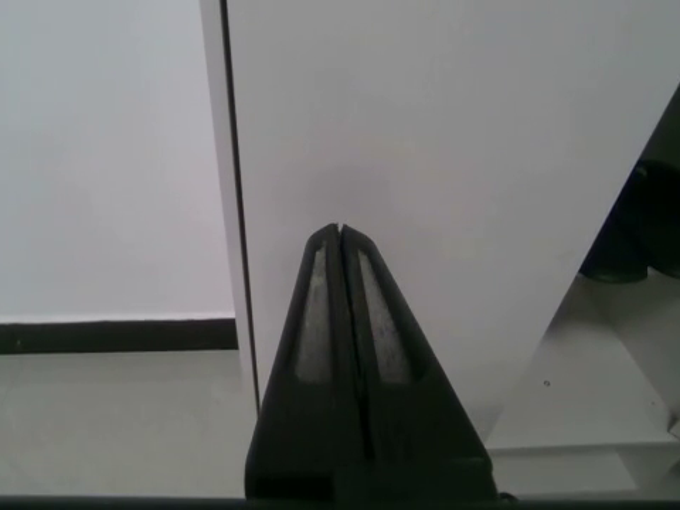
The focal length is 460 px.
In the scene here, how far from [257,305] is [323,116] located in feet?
0.482

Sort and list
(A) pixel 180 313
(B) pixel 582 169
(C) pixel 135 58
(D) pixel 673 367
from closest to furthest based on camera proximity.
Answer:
(B) pixel 582 169 → (C) pixel 135 58 → (D) pixel 673 367 → (A) pixel 180 313

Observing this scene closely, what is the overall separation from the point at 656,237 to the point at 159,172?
553 millimetres

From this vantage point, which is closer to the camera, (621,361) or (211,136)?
(211,136)

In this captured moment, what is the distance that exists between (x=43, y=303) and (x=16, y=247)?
112mm

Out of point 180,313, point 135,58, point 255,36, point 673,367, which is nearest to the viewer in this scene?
point 255,36

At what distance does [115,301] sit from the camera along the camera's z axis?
0.700 metres

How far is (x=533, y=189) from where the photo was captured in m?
0.307

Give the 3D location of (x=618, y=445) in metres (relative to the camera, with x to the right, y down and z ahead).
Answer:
(0.329, 0.227, 0.577)

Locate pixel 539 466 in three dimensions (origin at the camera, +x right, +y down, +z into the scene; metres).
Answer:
(0.275, 0.295, 0.667)

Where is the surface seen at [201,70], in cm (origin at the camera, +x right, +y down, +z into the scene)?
(-15.1, -20.1, 49.9)

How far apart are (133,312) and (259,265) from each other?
49.9 cm

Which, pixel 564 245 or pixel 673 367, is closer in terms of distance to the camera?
pixel 564 245

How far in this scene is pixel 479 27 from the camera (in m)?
0.237

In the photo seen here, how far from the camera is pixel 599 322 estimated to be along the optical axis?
2.309ft

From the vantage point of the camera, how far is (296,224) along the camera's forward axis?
294 millimetres

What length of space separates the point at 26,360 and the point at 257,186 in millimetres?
700

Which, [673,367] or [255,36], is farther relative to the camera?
[673,367]

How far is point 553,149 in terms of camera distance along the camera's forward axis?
0.953 ft

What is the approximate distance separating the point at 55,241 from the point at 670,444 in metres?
0.822

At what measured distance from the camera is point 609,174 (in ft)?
1.015

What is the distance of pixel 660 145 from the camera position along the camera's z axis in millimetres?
610

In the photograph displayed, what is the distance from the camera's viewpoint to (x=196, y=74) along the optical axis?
0.502 meters
